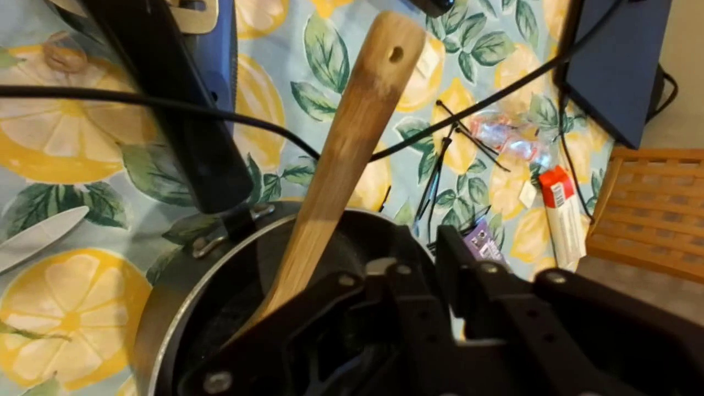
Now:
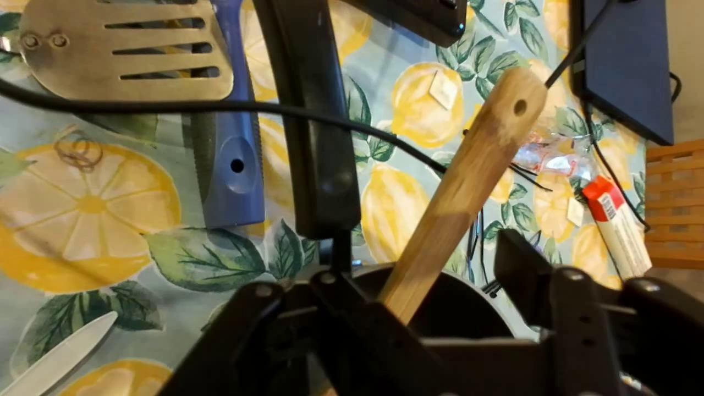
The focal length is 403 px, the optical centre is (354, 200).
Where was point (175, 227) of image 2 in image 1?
[148, 142]
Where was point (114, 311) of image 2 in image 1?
[86, 206]
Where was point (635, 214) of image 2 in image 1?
[583, 207]
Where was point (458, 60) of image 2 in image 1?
[447, 31]
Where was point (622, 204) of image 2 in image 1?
[573, 195]
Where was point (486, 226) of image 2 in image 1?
[439, 193]
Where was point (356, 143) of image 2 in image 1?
[330, 95]
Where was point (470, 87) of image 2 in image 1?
[453, 60]
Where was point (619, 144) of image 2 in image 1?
[586, 139]
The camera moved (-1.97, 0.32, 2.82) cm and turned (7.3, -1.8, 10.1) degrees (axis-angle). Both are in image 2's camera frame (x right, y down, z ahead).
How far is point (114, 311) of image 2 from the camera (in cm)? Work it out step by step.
In image 1: (86, 206)
Lens distortion: small
With the camera's turn undone = (86, 206) rotated by (-7.3, 1.8, -10.1) degrees = (109, 303)
Disparity in y = 303 − 311 = -8 px, too small to triangulate
Depth by eye ≈ 19.3 cm
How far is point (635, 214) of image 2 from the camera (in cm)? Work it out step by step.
In image 1: (583, 207)
Lens distortion: small
With the camera's turn undone = (583, 207) rotated by (-7.3, 1.8, -10.1) degrees = (603, 217)
Disparity in x = 603 − 635 = -32 px
Pixels from centre = 603 − 354 = 249 px
Depth = (focal length × move right − pixels from centre × move ahead) ÷ disparity = (403 × (-1.97) − 249 × 2.82) ÷ (-32) = (-793.91 − 702.18) ÷ (-32) = -1496.09 ÷ (-32) = 46.8 cm
